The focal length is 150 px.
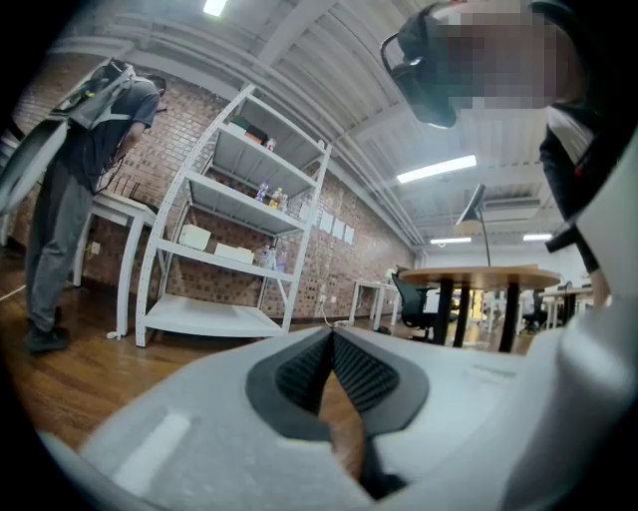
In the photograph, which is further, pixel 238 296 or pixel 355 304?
pixel 355 304

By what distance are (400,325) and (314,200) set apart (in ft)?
7.875

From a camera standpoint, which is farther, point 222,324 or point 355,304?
point 355,304

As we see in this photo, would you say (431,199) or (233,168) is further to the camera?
(431,199)

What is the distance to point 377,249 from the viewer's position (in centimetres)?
289.6

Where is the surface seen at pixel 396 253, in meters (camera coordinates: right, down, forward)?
(1.825, -0.005, 3.528)

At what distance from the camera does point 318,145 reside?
1202 mm

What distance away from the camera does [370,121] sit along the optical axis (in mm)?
1518

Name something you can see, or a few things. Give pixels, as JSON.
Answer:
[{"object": "round table", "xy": [478, 274]}]

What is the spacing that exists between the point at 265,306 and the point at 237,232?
0.797 meters

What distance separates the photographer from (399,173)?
7.937 feet

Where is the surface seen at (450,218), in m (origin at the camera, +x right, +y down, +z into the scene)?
(3.152, -0.872, 3.033)

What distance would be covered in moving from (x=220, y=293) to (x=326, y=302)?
4.266ft

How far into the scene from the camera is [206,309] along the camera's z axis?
907 mm

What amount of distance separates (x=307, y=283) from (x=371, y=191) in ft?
7.007

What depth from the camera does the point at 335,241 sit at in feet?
6.982

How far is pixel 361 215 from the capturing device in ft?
8.464

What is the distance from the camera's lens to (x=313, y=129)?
1.608 m
